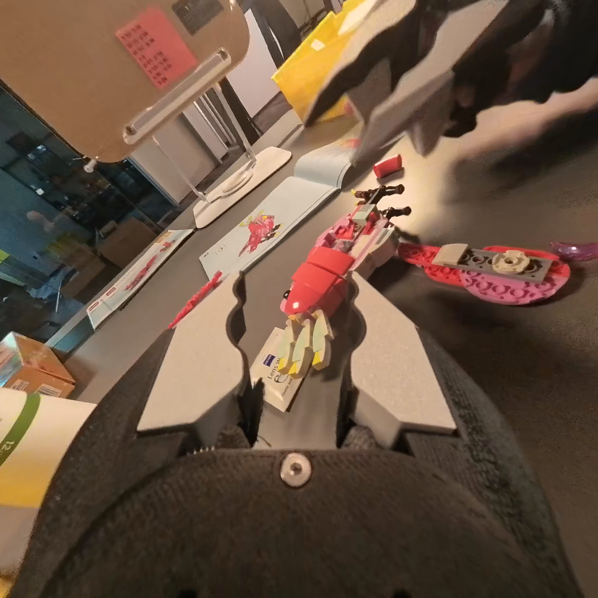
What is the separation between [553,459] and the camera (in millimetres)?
100

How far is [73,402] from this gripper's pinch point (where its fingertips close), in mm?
241

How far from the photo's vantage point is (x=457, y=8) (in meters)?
0.154

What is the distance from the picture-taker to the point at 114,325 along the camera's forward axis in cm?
40.1

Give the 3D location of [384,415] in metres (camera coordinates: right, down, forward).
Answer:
(0.022, 0.030, 0.065)

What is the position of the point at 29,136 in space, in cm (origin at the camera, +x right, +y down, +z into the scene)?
(-380.9, -229.5, 354.6)

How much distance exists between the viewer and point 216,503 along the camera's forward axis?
0.045 m

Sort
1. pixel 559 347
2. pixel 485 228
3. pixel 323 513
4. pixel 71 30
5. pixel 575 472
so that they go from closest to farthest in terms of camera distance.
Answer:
pixel 323 513
pixel 575 472
pixel 559 347
pixel 485 228
pixel 71 30

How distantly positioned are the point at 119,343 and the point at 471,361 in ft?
1.340

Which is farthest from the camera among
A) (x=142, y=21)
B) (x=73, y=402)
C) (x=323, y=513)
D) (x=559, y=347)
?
(x=142, y=21)

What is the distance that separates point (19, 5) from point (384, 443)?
617 mm

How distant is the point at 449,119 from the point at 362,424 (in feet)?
0.732

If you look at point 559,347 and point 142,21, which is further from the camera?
point 142,21

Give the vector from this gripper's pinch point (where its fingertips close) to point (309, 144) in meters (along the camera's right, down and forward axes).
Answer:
(0.019, -0.267, 0.306)

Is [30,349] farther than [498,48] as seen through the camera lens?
Yes

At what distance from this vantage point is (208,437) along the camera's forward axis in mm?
64

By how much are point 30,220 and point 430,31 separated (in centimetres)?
560.8

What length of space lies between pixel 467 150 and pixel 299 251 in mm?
184

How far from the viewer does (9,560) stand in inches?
8.24

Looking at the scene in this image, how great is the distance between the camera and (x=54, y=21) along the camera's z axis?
0.334 metres

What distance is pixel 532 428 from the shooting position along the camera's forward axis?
10.8 cm

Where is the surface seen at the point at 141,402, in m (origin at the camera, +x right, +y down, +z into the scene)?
(-0.042, 0.027, 0.067)

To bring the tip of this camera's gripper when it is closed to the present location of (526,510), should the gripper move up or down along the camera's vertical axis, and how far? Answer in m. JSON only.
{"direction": "down", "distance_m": 0.056}

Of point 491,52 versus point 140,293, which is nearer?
point 491,52

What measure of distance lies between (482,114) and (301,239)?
223 mm

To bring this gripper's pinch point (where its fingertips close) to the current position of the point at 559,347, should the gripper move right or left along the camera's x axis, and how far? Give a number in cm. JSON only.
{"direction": "right", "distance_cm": 12.4}

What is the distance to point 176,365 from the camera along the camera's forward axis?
77 mm
